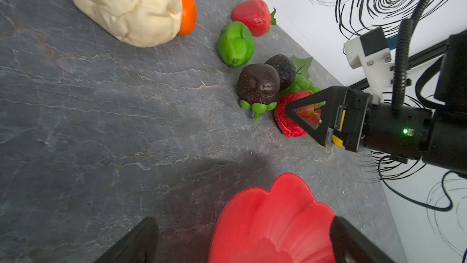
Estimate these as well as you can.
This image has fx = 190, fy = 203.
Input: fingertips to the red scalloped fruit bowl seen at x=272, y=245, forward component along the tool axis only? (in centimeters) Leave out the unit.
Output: 7.5
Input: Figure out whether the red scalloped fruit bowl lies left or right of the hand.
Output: right
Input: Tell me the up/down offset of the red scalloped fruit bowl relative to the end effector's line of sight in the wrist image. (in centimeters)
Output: 14.0 down
